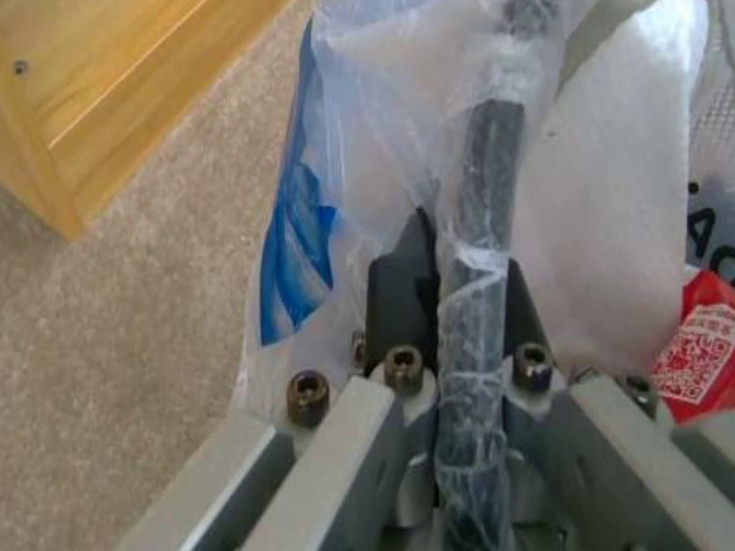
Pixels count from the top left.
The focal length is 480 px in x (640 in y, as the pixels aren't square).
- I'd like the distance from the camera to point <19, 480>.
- 36.8 centimetres
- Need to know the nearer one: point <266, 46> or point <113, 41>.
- point <113, 41>
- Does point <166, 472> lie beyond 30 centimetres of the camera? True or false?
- true
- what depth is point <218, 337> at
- 42.7 centimetres
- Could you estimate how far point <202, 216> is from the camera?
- 46.8 centimetres
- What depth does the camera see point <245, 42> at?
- 53.9 centimetres
